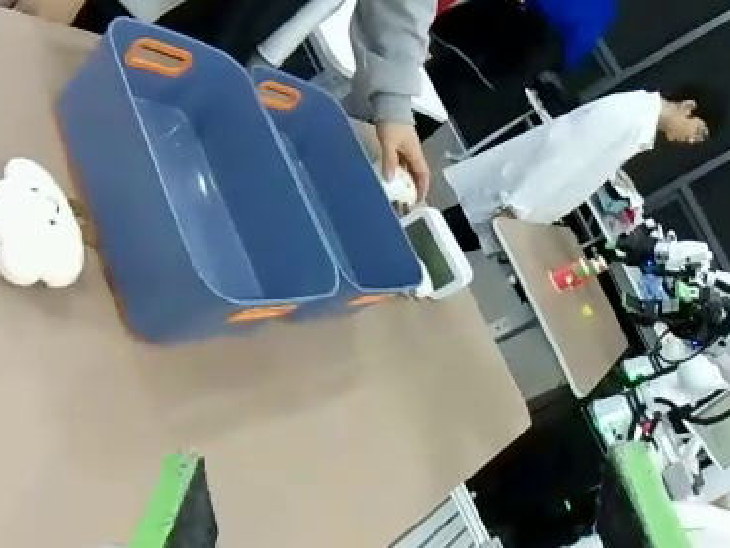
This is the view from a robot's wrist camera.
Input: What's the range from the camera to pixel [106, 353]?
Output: That's 513 mm.
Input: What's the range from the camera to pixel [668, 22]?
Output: That's 4343 mm.
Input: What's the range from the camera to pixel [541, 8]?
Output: That's 3094 mm.
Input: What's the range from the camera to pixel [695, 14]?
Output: That's 4228 mm.
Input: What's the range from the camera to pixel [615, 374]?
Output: That's 2480 mm.
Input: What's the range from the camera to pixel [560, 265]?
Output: That's 2477 mm.
